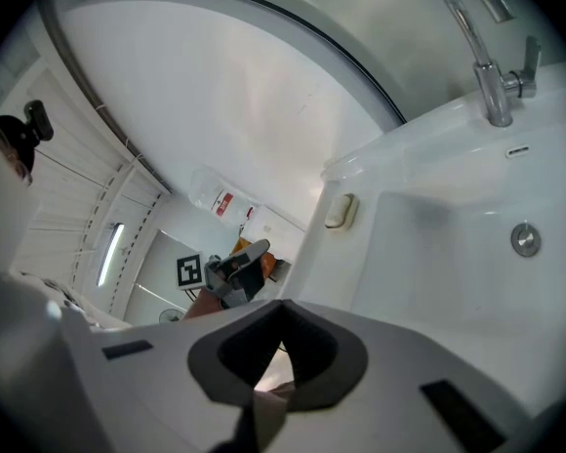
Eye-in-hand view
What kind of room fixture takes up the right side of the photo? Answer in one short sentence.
It is a white sink with a metal faucet.

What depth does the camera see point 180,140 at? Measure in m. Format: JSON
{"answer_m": 0.783}

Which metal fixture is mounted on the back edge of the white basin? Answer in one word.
Faucet

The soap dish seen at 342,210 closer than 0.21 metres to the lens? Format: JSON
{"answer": false}

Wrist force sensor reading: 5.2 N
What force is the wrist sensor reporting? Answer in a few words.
5.2 N

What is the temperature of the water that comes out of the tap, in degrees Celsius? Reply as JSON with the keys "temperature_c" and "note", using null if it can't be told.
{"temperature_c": null, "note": "The photo can't show the water temperature."}

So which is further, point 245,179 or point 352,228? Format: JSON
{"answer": "point 245,179"}

